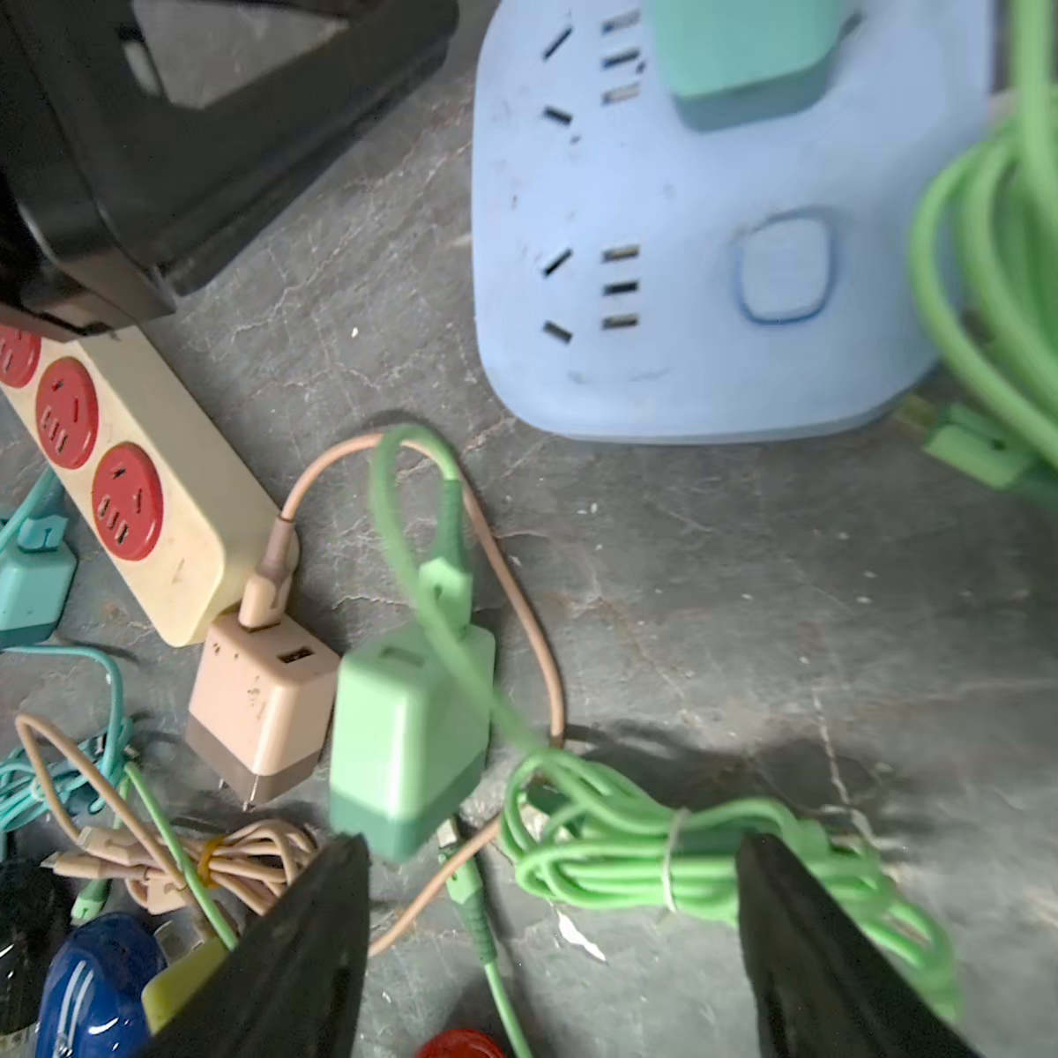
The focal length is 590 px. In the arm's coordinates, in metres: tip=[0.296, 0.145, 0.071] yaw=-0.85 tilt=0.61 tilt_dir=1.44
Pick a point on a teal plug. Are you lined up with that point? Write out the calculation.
Teal plug: pixel (21, 592)
Where the gripper would land if lowered vertically: (662, 730)
Error right in the image ≈ -0.274 m
Error up in the image ≈ 0.020 m
Image right, in the arm's axes = (cos(yaw), sin(yaw)) = (cos(-0.85), sin(-0.85)) = (0.660, -0.751)
Image up, in the arm's axes = (-sin(yaw), cos(yaw)) = (0.751, 0.660)
Move = error right · image right + error up · image up = -0.274 · (0.660, -0.751) + 0.020 · (0.751, 0.660) = (-0.166, 0.219) m
Target = tip + move = (0.296, 0.145) + (-0.166, 0.219) = (0.130, 0.364) m
Length of the move = √((-0.166)² + 0.219²) = 0.275 m
Lined up (within 0.02 m)? 0.275 ≥ 0.02, so no
